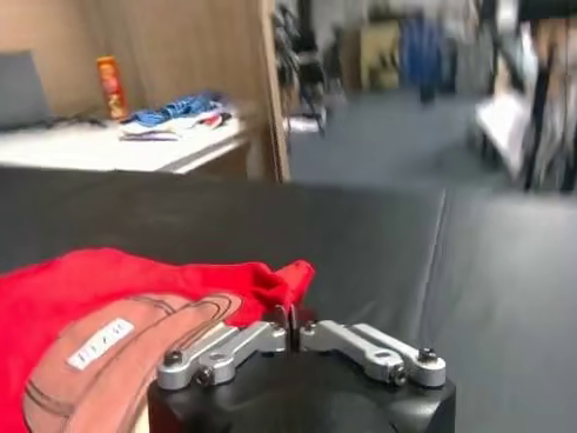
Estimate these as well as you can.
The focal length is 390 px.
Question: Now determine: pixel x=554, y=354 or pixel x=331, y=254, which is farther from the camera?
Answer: pixel x=331, y=254

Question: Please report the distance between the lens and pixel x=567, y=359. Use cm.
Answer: 18.7 cm

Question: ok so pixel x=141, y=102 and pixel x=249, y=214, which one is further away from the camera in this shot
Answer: pixel x=141, y=102

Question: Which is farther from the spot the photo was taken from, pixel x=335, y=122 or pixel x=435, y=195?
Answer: pixel x=335, y=122

